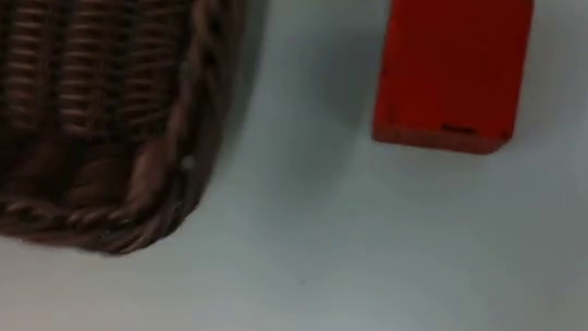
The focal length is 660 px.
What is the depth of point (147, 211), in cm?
21.9
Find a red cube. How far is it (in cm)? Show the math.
Position in the image: (453, 64)
Edge pixels: (382, 57), (522, 77)
Span in the image = sqrt((522 - 382)**2 + (77 - 57)**2) = 141 px
Physical span ~ 4.8 cm
Distance from the camera = focal length * physical span / span in the image = 660 * 4.8 / 141 = 22.5 cm
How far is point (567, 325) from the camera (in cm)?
27.3
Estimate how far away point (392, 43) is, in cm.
22.8
